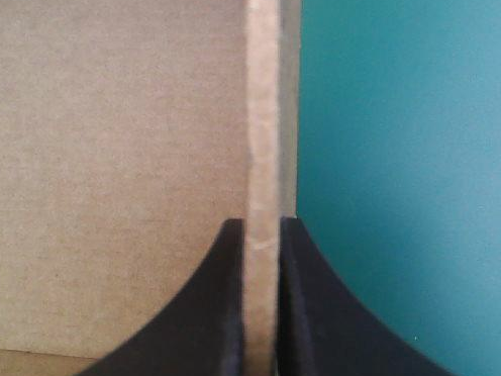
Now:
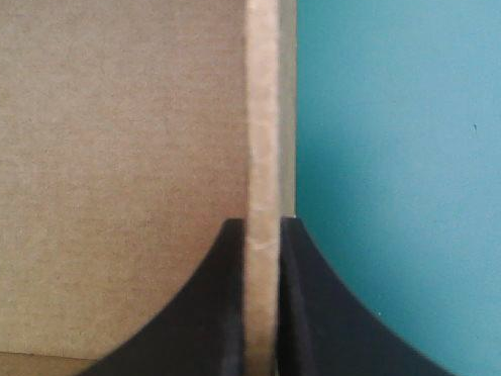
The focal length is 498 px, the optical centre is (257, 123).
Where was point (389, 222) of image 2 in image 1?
[432, 250]
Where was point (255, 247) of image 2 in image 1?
moved
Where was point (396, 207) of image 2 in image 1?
[440, 237]
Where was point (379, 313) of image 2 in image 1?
[413, 333]
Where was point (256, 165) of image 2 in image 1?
moved
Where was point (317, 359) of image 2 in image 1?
on the gripper
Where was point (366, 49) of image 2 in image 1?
[428, 89]
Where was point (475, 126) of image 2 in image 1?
out of view
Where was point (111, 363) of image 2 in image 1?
on the gripper
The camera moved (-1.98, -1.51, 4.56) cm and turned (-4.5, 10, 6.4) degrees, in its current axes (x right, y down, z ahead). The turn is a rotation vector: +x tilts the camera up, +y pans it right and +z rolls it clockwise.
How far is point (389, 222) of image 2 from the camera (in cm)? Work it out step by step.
Match in image 1: (432, 250)
Lens distortion: small
With the camera's turn undone = (432, 250) rotated by (4.5, -10, -6.4) degrees = (347, 190)
Disparity in x = 347 - 389 = -42 px
Pixels from centre = 347 - 257 = 90 px
Depth = (focal length × move right - pixels from centre × move ahead) / disparity = (498 × (-1.98) - 90 × 4.56) / (-42) = (-986.04 - 410.4) / (-42) = -1396.44 / (-42) = 33.2 cm
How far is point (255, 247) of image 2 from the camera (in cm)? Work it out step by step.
Match in image 1: it moved, so can't triangulate
Depth ≈ 8.3 cm
